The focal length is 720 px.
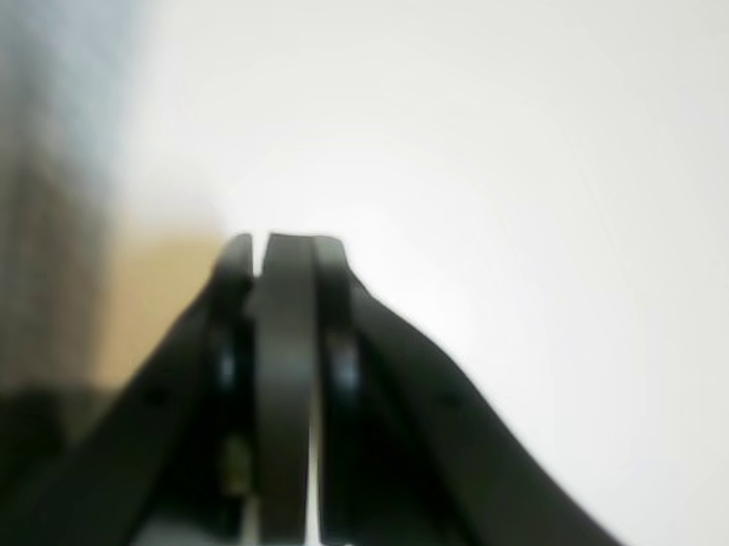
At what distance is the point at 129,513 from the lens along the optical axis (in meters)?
0.06

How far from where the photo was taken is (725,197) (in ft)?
0.63

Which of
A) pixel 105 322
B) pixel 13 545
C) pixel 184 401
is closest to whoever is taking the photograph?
pixel 13 545

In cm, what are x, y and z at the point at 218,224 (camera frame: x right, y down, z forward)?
(-3.5, -1.1, 17.0)

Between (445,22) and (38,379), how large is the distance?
5.11 inches

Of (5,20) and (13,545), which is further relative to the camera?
(5,20)

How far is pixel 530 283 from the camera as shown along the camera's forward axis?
0.18 meters

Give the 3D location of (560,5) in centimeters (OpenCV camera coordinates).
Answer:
(4.8, -6.7, 19.4)

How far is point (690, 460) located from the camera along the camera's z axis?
183mm

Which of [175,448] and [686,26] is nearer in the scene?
[175,448]

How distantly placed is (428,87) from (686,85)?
0.219 feet

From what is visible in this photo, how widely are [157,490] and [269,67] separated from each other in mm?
131

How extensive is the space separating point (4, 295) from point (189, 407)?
9.7cm

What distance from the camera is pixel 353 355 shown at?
0.09 meters

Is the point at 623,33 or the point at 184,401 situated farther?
the point at 623,33

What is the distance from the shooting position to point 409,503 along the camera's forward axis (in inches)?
3.06

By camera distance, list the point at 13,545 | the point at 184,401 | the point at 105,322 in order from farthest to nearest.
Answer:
the point at 105,322 → the point at 184,401 → the point at 13,545

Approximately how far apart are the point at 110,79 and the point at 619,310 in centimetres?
13.4

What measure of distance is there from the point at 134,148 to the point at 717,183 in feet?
0.47

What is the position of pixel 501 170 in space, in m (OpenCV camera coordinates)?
(0.033, -0.024, 0.184)

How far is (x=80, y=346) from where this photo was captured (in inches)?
6.22

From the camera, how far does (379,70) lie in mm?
182

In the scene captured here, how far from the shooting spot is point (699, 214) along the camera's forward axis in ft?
0.63
